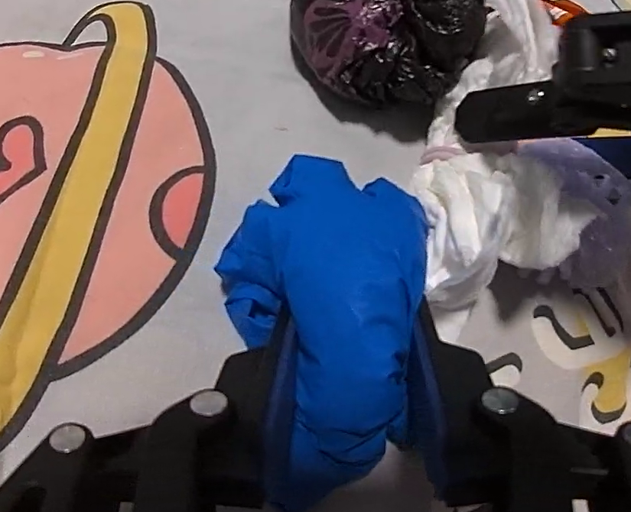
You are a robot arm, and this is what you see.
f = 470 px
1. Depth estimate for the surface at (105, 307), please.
125 mm
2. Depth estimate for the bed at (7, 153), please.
137 mm
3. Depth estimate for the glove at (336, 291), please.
107 mm
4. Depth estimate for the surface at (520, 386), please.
141 mm
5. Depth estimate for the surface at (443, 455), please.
71 mm
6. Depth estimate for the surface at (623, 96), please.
89 mm
